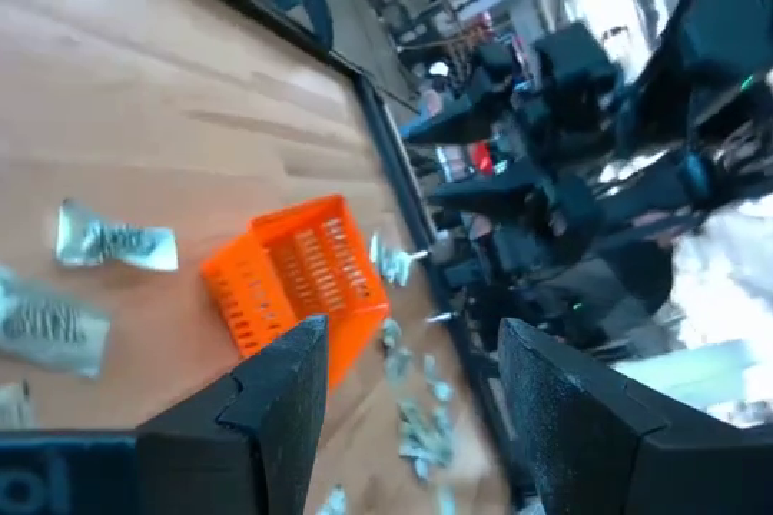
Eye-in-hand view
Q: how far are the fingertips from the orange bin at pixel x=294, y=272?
301 mm

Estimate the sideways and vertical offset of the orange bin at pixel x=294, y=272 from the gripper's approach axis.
left by 83 mm and down by 89 mm

